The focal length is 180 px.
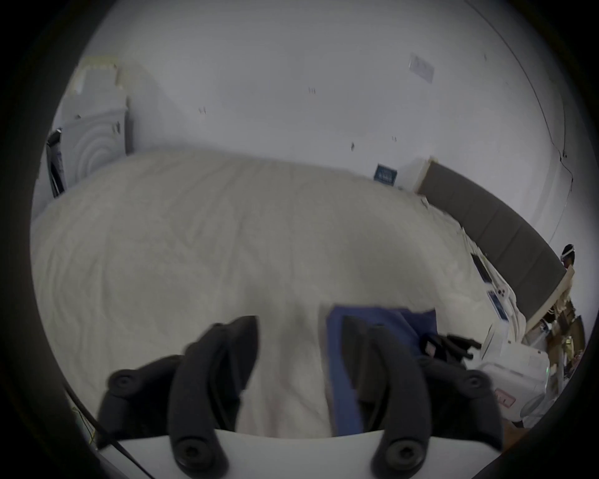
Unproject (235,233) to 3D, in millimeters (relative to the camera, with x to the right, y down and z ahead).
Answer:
(-128, -13, 336)

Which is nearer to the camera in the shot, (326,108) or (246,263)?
(246,263)

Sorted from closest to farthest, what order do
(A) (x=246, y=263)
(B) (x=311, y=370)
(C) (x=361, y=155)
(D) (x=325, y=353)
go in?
(B) (x=311, y=370)
(D) (x=325, y=353)
(A) (x=246, y=263)
(C) (x=361, y=155)

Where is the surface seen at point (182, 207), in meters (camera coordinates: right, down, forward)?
(-0.283, -0.077, 0.359)

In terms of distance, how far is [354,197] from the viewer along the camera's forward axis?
660 millimetres

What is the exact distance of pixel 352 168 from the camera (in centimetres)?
109.7

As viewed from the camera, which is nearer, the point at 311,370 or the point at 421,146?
the point at 311,370

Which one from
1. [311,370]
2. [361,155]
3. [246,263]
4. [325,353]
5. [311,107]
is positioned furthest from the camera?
[361,155]

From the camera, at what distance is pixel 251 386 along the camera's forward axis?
0.479 feet

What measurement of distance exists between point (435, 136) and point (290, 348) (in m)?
1.558

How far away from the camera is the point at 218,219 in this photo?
0.358 metres

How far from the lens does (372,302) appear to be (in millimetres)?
281

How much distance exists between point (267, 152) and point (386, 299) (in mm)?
1034

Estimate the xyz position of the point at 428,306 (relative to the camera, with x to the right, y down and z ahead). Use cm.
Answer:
(27.2, 14.0, 29.4)

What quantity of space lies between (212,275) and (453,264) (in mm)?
678

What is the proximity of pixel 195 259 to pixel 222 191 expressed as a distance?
0.261 metres

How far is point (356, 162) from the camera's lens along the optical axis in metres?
1.068

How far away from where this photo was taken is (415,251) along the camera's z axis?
0.448 meters

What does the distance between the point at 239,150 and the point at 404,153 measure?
3.681 feet

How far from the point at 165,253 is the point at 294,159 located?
973 mm

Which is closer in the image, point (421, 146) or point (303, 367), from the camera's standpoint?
point (303, 367)

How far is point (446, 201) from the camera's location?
0.812m

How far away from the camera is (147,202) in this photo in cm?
34.0
